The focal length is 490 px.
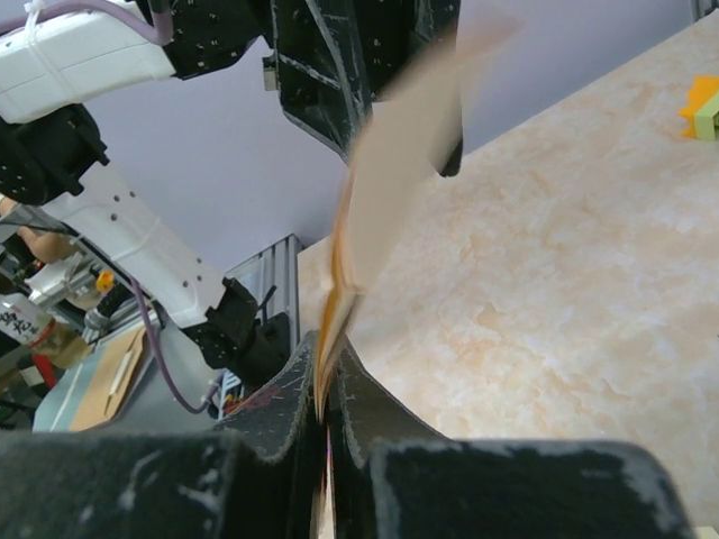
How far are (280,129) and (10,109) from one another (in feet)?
1.458

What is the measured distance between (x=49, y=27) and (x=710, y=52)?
734 millimetres

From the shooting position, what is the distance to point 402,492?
33 mm

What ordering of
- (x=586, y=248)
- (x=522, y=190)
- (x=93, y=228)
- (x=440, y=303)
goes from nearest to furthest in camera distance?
(x=93, y=228)
(x=586, y=248)
(x=440, y=303)
(x=522, y=190)

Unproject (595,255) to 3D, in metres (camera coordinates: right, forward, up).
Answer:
(0.244, 0.510, 0.015)

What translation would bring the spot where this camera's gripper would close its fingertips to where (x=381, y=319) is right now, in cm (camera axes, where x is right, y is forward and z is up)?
(3.7, 46.4, -4.1)

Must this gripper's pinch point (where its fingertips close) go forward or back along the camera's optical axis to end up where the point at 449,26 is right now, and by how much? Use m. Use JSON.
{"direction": "forward", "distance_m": 0.021}

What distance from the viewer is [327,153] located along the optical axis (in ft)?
2.652

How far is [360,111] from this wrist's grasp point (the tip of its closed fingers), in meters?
0.075

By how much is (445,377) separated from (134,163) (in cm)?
60.1

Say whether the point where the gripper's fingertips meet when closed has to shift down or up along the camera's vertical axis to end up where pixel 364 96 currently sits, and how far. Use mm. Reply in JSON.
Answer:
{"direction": "up", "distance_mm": 78}

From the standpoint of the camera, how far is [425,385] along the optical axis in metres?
0.510

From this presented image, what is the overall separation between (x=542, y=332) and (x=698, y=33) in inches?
20.21

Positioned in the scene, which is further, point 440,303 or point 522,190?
point 522,190

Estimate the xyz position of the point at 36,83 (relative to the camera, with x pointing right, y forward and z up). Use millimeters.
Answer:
(-238, 346, 137)

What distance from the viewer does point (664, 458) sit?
355 mm

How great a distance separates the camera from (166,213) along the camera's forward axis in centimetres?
83.5

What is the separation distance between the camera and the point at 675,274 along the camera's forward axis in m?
0.448

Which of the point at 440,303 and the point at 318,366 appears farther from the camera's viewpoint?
the point at 440,303

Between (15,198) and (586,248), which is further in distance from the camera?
(586,248)

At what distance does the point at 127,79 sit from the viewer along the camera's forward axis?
329 millimetres

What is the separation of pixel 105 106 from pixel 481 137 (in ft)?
1.966

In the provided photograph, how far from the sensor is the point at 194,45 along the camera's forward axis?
292mm

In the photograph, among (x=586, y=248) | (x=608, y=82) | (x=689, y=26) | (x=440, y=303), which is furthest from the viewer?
(x=689, y=26)

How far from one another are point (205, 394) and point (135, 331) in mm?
313

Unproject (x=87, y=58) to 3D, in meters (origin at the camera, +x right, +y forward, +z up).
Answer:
(-0.187, 0.323, 0.144)

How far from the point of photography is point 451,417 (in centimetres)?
46.8
